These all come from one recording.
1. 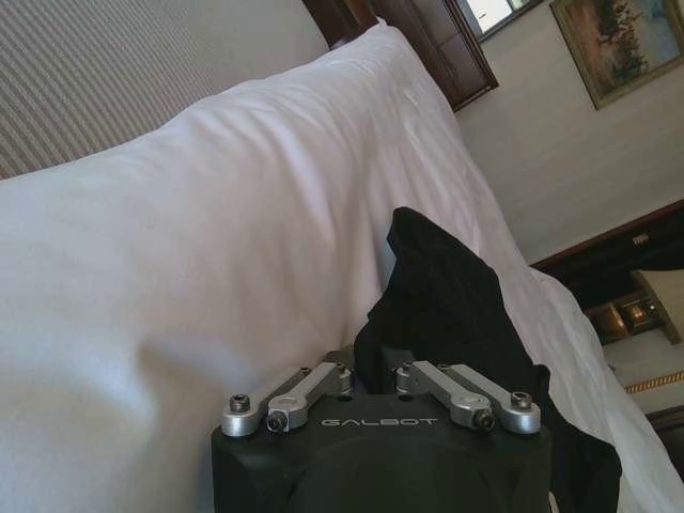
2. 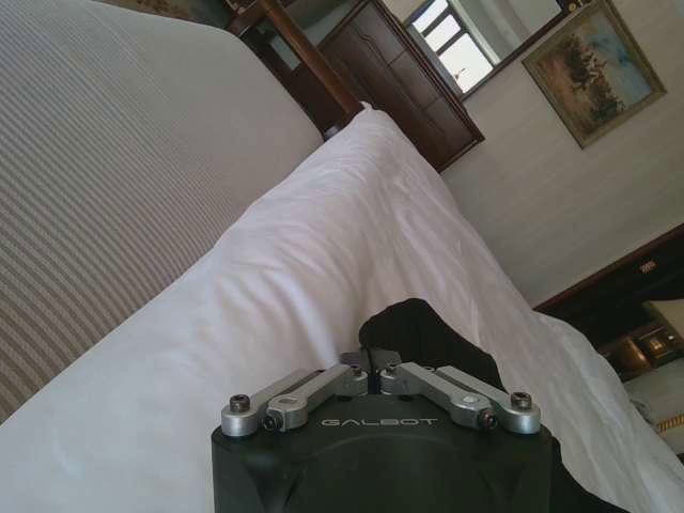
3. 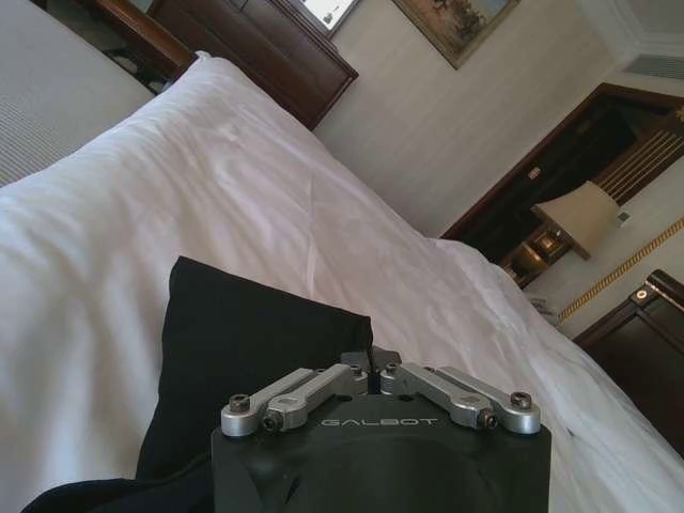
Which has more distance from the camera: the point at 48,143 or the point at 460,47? the point at 460,47
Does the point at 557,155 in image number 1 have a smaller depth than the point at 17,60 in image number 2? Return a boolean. false
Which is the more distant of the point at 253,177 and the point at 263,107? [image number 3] the point at 263,107
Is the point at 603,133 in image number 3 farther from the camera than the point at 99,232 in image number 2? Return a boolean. true
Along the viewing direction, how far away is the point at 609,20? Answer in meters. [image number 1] around 2.74 m
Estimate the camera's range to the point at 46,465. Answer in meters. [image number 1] around 0.08 m
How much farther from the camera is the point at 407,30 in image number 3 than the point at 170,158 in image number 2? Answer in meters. 2.40 m
